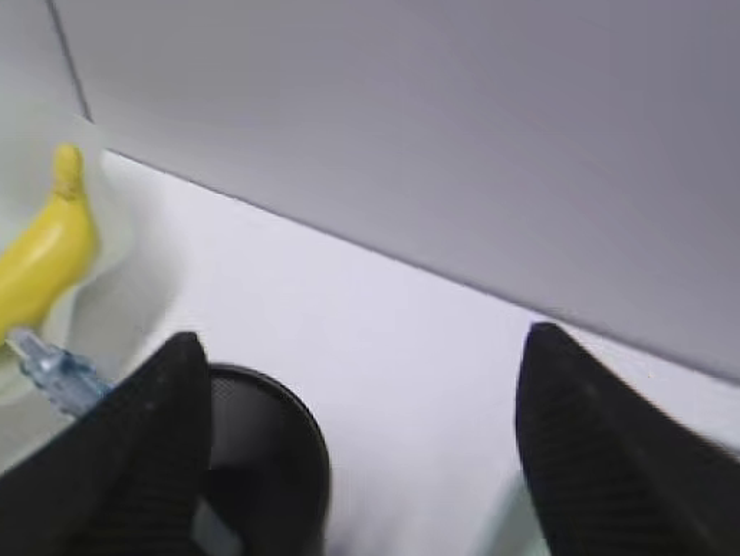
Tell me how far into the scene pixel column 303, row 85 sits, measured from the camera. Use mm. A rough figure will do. 313
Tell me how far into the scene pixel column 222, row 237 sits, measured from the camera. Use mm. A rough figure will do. 369
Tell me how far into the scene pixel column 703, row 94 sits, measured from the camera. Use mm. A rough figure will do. 236
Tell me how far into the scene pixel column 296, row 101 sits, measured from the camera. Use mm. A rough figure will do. 323
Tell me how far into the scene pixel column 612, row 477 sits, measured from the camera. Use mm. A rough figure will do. 85
